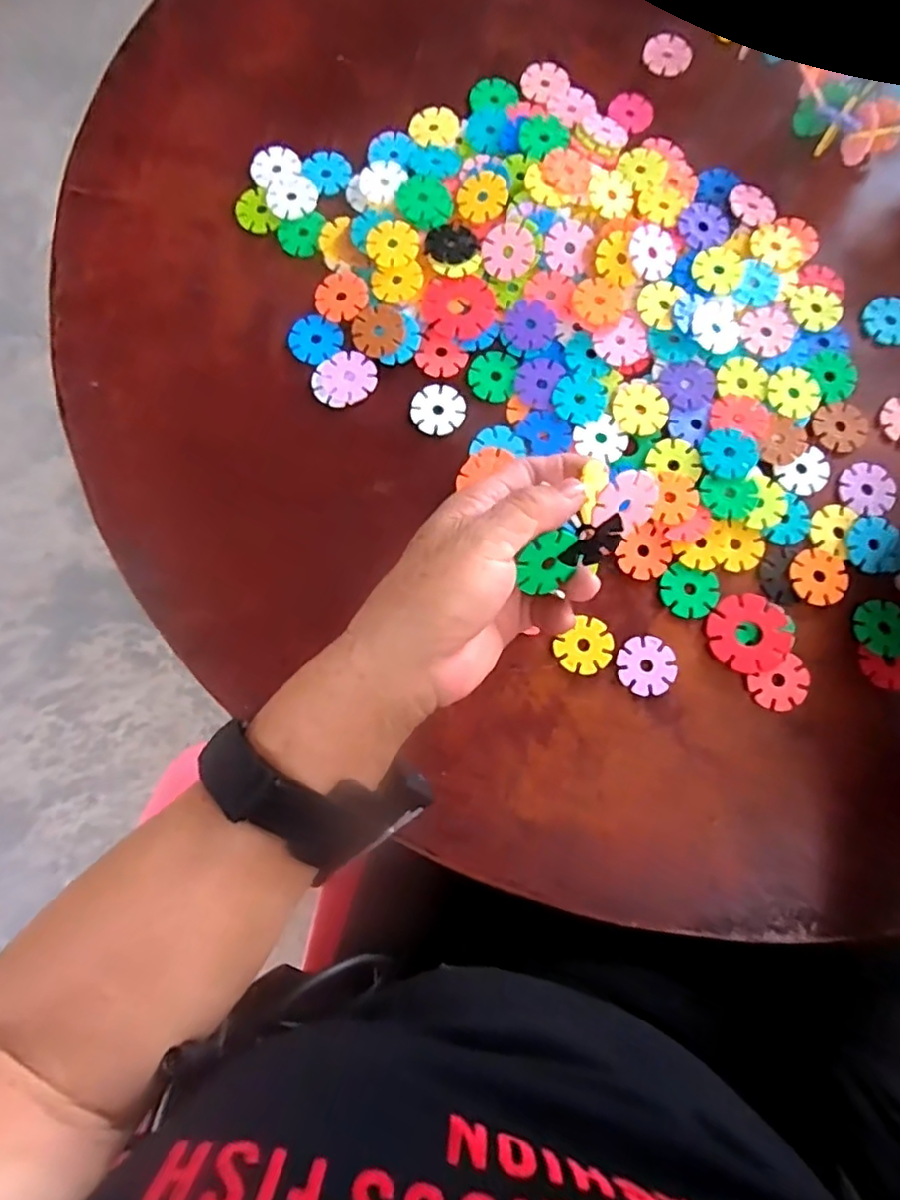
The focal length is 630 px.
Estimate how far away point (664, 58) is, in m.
0.431
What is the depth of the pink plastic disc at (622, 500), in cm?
27.3
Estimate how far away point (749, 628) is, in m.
0.342
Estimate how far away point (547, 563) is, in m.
0.275
